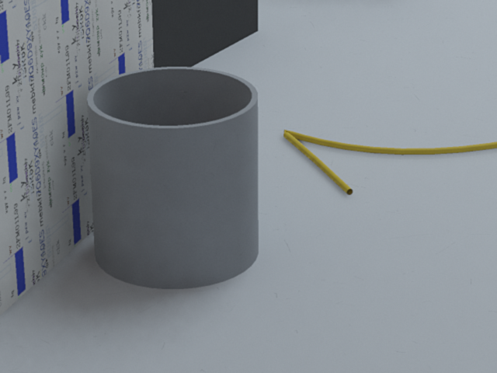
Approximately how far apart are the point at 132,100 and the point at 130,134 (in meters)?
0.072

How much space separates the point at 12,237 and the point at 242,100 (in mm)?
140

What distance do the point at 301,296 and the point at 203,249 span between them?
0.054 meters

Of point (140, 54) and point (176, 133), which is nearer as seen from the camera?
point (176, 133)

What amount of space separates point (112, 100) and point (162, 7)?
0.761 feet

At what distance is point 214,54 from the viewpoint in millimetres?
1120

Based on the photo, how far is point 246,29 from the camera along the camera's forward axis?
1.151 m

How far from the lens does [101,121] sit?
2.568 ft

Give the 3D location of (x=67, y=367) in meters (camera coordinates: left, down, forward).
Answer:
(0.082, 0.083, 0.733)

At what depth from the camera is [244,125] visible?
787mm

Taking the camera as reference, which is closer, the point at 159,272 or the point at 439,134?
the point at 159,272

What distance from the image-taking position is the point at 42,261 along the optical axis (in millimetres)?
810

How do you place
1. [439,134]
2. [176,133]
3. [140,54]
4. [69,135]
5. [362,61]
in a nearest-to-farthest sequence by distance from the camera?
[176,133] < [69,135] < [140,54] < [439,134] < [362,61]

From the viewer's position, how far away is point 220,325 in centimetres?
76.8

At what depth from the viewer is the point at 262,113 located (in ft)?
3.341

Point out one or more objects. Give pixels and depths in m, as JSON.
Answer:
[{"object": "mug", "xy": [174, 176], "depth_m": 0.777}]

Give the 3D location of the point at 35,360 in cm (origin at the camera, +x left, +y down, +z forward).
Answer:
(9.8, 8.0, 73.9)

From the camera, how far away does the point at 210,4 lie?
3.610ft
